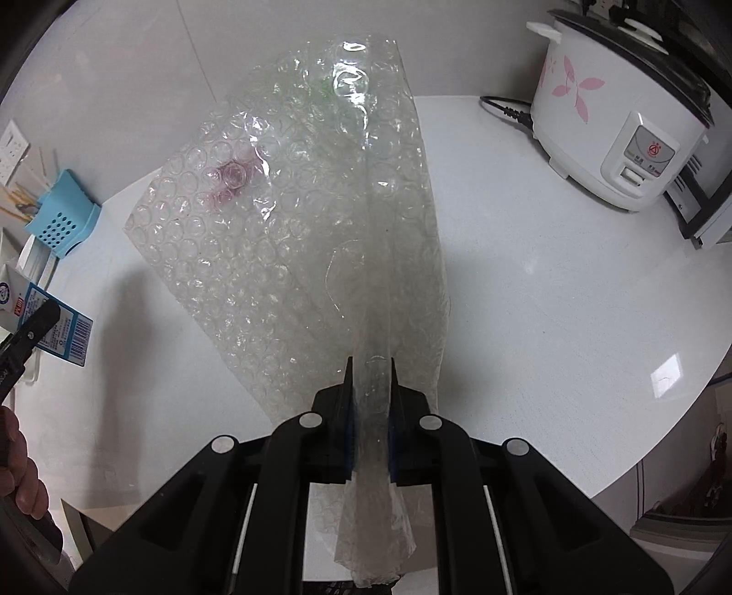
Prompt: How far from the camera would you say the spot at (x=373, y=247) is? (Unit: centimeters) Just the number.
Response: 13.2

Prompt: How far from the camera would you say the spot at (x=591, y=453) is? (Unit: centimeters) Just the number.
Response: 15.8

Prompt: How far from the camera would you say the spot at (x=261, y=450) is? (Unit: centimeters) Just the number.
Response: 7.0

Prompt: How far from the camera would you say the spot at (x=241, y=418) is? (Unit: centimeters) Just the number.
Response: 19.2

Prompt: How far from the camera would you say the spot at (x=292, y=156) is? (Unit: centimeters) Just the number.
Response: 14.1

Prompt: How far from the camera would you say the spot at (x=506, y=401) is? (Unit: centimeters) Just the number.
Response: 18.6

